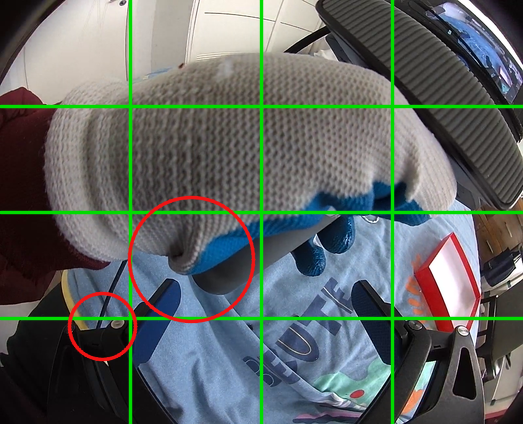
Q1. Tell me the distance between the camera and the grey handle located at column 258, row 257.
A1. 75 mm

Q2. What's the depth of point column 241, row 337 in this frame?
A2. 210 mm

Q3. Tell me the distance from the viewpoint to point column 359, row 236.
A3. 293 mm

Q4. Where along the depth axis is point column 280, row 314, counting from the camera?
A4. 226 mm

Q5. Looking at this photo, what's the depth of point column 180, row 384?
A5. 164 mm

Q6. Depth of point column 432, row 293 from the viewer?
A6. 249 mm

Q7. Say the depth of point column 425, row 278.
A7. 262 mm

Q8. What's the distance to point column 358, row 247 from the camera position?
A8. 283 mm

